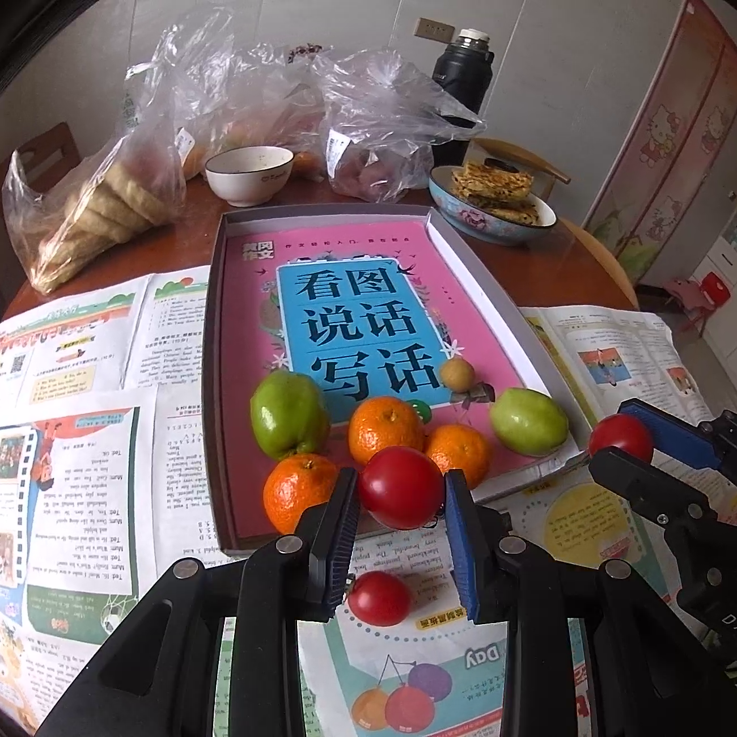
What's the range from the camera to the red tomato at pixel <401, 485>?
about 10.9 centimeters
What's the range from the camera to the white bowl at pixel <249, 175>?
about 31.0 centimeters
Hey, how wide's the red tomato at pixel <401, 485>?
about 2.9 centimeters
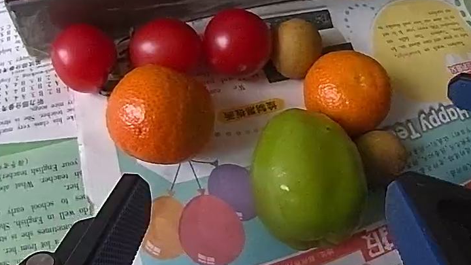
What's the range from the camera to the orange at pixel <347, 86>?
about 16.6 centimeters
What's the range from the camera to the green fruit at pixel <307, 169>?
about 13.3 centimeters
Hey, how wide's the green fruit at pixel <307, 169>?
about 4.0 centimeters
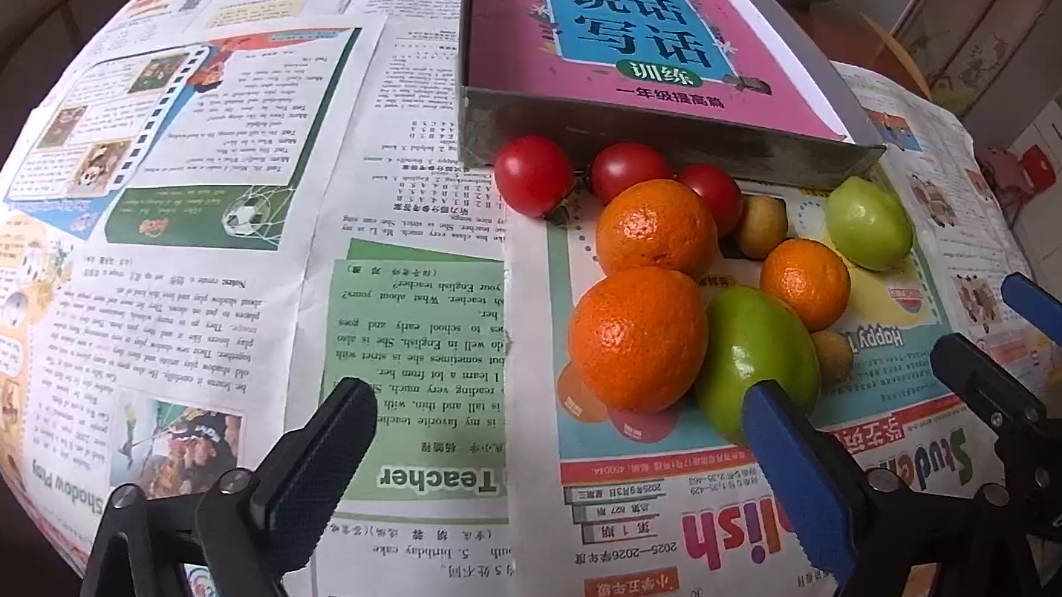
What's the range from the camera to the green fruit at pixel <868, 223>?
about 18.6 centimeters
What's the range from the camera to the orange at pixel <637, 330>?
about 12.1 centimeters
Hey, how wide's the orange at pixel <637, 330>?
about 4.0 centimeters
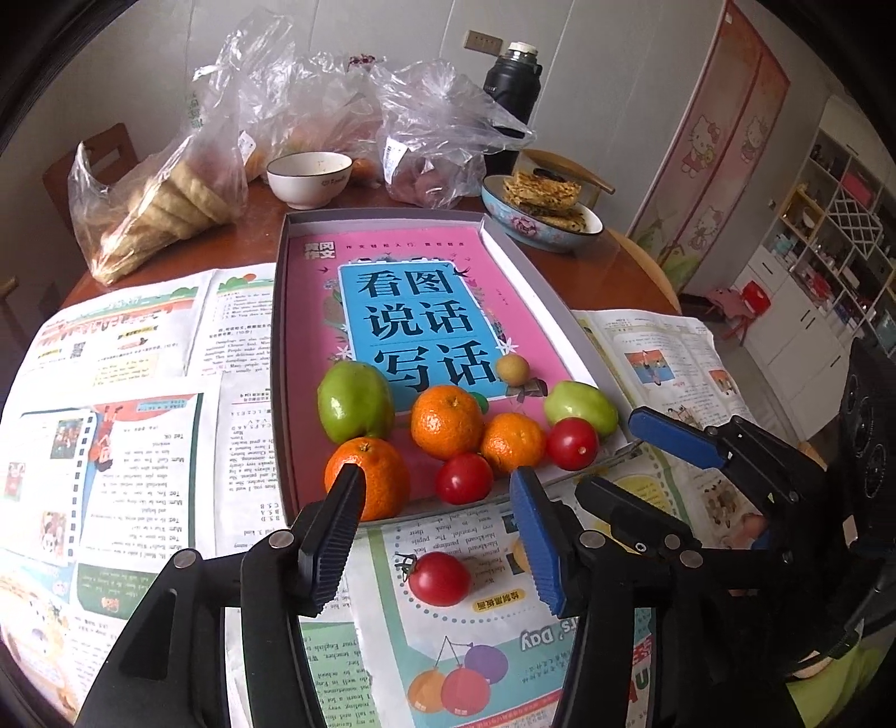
What's the range from the camera to the white bowl?
about 33.2 centimeters
What's the range from the camera to the red tomato at pixel <465, 479>?
about 16.6 centimeters
